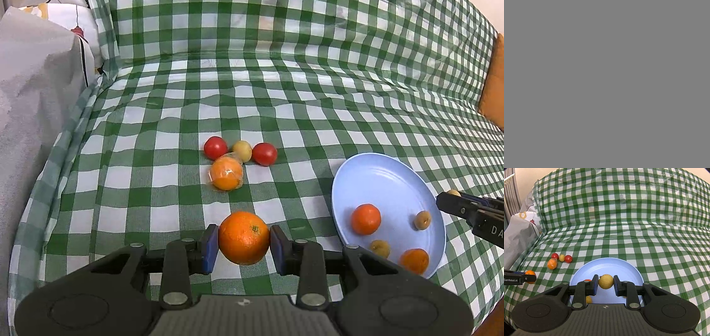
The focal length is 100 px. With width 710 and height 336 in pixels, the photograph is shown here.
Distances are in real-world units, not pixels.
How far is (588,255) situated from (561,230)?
0.322 meters

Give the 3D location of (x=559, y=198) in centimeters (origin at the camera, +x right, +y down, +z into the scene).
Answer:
(-28.7, -34.3, 46.9)

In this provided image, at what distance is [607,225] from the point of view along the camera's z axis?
1.663 feet

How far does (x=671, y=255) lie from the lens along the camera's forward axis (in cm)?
31.6

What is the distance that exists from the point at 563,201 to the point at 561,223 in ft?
0.472

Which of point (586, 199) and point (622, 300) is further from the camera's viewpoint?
point (586, 199)

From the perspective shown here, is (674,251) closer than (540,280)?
No

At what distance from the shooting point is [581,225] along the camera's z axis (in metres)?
0.554

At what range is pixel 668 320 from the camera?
0.120 ft

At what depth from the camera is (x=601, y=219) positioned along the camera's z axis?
1.799 ft

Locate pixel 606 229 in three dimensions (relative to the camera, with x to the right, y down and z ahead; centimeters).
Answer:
(0.4, -12.5, 48.1)

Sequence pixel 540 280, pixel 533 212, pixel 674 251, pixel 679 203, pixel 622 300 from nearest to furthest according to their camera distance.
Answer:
pixel 622 300 < pixel 540 280 < pixel 674 251 < pixel 679 203 < pixel 533 212

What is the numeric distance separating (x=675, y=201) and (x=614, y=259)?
0.547 metres

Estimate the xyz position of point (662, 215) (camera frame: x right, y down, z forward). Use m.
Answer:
(0.349, -0.239, 0.488)

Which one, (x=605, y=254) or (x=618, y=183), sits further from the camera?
(x=618, y=183)

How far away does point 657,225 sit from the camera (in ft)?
1.488

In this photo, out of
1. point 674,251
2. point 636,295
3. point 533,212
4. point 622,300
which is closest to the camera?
point 636,295

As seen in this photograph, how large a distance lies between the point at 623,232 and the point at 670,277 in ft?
0.958

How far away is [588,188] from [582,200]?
0.080 metres

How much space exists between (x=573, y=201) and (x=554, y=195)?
0.148 m

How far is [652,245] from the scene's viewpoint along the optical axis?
14.39 inches

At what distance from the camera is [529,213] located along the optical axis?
0.471 metres

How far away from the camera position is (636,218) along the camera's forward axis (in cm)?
52.8
